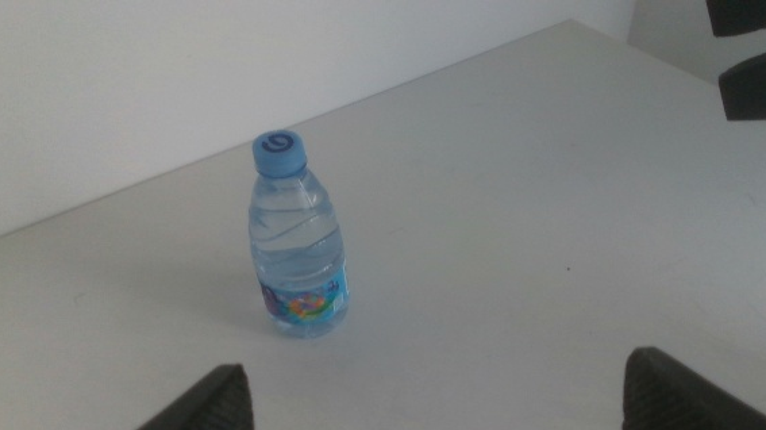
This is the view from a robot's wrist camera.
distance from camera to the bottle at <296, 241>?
approx. 41.5 cm
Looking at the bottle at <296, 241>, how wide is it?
approx. 6.0 cm
